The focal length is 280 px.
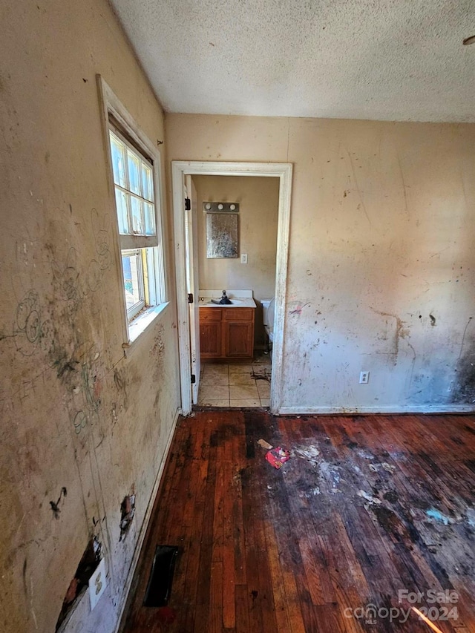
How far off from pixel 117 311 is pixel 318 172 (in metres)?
1.77

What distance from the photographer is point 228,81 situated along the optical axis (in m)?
1.56

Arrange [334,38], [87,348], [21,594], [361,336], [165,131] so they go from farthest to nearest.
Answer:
[361,336]
[165,131]
[334,38]
[87,348]
[21,594]

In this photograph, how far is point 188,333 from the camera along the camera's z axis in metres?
2.37

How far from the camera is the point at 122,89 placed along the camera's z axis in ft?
3.95

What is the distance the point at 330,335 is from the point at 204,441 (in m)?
1.34

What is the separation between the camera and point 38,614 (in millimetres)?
645

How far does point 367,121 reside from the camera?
2.02 metres

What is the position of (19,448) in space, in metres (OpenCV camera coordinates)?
(-0.46, 0.28, 0.59)

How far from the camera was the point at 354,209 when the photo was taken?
2150 millimetres

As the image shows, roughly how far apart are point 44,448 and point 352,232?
7.44ft

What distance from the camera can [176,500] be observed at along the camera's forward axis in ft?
5.50

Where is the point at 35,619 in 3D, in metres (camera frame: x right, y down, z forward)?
(-0.46, 0.68, 0.63)

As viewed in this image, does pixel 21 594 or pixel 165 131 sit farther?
pixel 165 131

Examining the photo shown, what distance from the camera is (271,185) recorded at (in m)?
3.51

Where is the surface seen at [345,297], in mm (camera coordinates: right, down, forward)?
(894, -160, 2314)

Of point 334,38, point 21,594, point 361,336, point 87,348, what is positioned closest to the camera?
point 21,594

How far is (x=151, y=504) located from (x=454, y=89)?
2.97m

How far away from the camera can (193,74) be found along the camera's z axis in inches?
59.6

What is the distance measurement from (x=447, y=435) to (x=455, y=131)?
2346 mm

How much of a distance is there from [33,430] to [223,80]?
1.87m

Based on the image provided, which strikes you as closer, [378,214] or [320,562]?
[320,562]

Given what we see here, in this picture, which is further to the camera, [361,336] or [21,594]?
[361,336]
